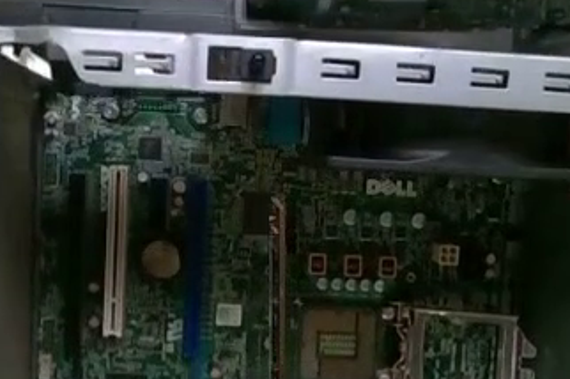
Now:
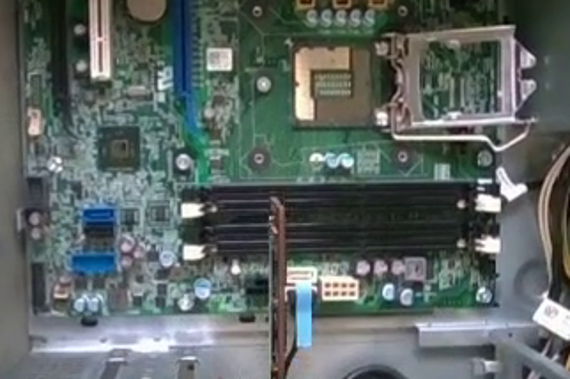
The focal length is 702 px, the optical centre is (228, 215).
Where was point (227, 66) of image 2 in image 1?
[236, 321]
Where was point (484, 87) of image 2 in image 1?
[484, 353]
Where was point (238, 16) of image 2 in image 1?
[249, 274]
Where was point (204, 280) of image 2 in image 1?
out of view
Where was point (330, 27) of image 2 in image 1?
[339, 291]
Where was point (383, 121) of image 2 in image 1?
out of view
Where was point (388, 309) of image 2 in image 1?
out of view
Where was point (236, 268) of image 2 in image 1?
out of view
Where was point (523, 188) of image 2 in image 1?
out of view
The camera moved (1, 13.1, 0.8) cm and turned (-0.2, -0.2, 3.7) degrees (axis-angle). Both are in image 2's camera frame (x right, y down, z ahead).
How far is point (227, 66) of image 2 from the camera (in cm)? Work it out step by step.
In image 1: (236, 321)
Lens distortion: small
With the camera's turn undone = (236, 321) rotated by (0.2, 0.2, -3.7) degrees = (245, 318)
Shift in y = 318 - 66 = 252 px
Pixels from centre = 318 - 215 = 103 px
Depth = (focal length * move down - pixels from centre * move ahead) / shift = (702 * 13.1 - 103 * 0.8) / 252 = (9196.2 - 82.4) / 252 = 9113.8 / 252 = 36.2 cm
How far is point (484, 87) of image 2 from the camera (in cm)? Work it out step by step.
In image 1: (484, 353)
Lens distortion: small
With the camera's turn undone = (484, 353) rotated by (0.2, 0.2, -3.7) degrees = (495, 334)
Shift in y = 334 - 87 = 247 px
Pixels from centre = 334 - 215 = 119 px
Depth = (focal length * move down - pixels from centre * move ahead) / shift = (702 * 13.1 - 119 * 0.8) / 247 = (9196.2 - 95.2) / 247 = 9101 / 247 = 36.8 cm
